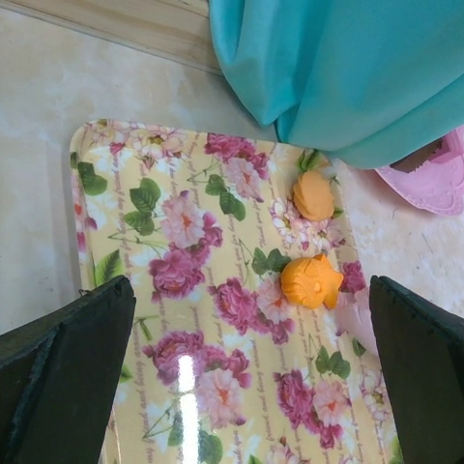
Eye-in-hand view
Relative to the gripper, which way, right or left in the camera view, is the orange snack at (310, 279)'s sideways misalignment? right
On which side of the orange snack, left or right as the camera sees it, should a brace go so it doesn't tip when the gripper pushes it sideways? right
